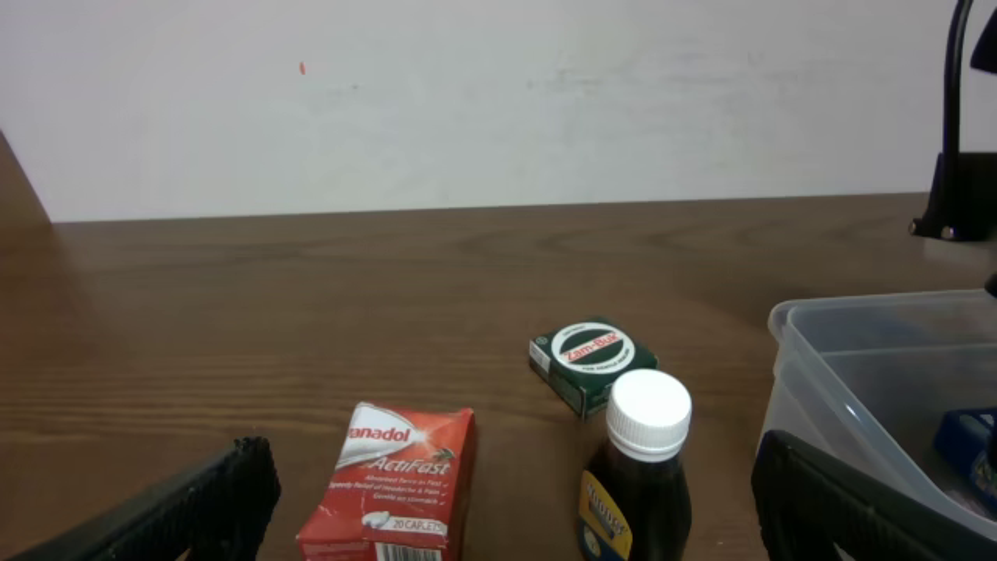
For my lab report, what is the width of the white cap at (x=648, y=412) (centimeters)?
Best guess: 2.9 centimetres.
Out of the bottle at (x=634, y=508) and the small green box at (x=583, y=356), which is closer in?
The bottle is closer to the camera.
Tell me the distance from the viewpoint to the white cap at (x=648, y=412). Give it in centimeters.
Approximately 18.1 centimetres.
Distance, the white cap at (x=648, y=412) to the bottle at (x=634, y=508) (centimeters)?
Straight line: 4.5 centimetres.
